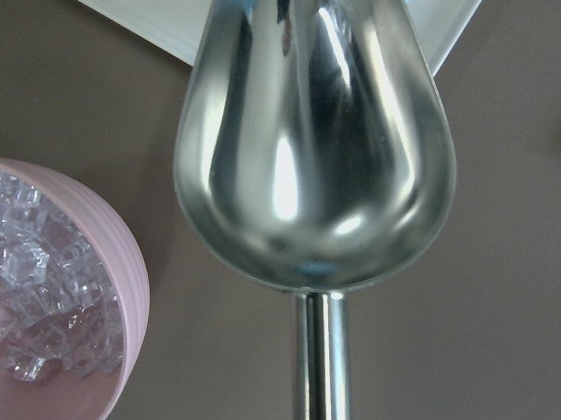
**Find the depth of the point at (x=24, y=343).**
~34.1cm.

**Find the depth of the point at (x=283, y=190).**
~12.8cm.

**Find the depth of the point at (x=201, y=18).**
~29.7cm.

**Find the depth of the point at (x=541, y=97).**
~27.5cm.

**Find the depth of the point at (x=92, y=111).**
~32.9cm.

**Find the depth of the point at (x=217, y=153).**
~13.8cm.

